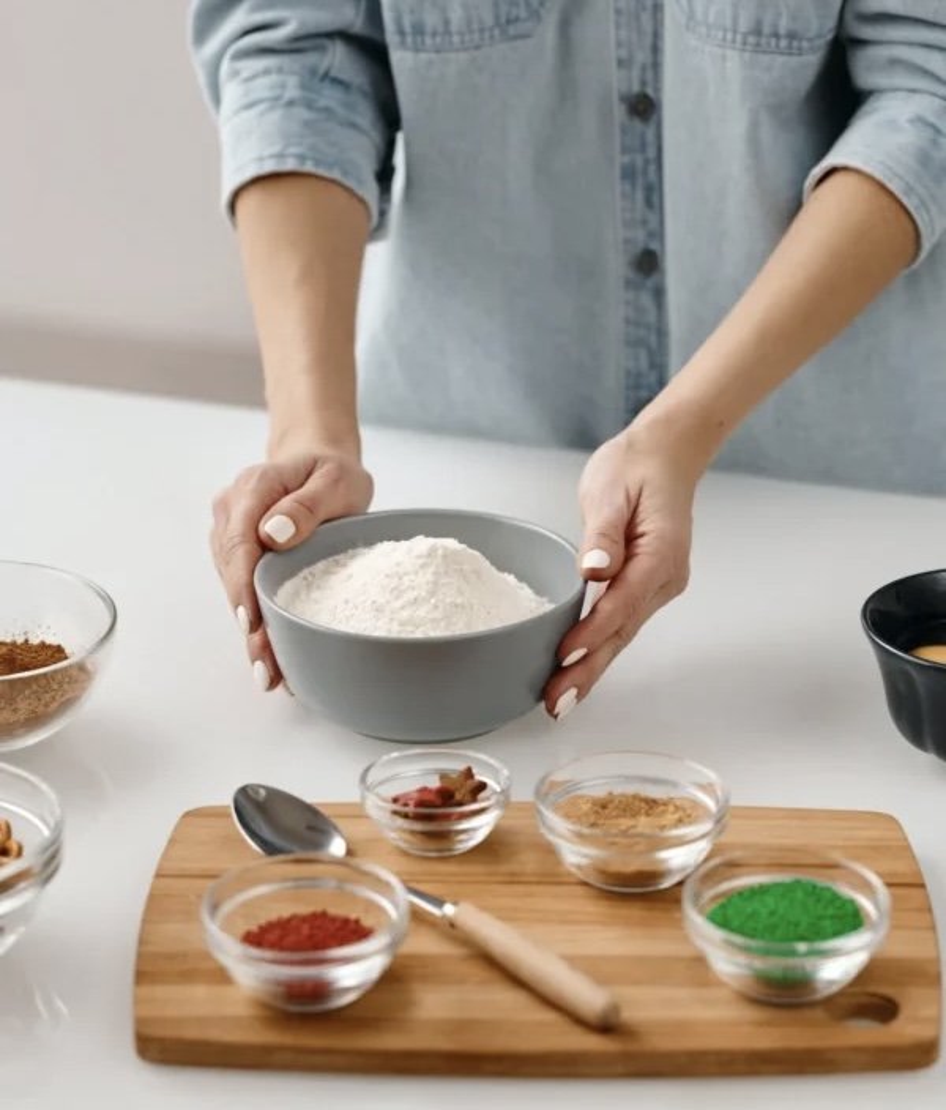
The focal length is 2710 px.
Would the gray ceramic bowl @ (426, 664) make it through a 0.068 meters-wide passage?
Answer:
no
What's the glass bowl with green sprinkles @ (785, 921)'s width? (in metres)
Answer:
0.09
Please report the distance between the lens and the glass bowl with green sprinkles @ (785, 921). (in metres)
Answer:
1.24
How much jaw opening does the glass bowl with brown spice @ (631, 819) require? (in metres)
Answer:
0.09
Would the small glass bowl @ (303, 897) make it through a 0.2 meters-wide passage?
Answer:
yes
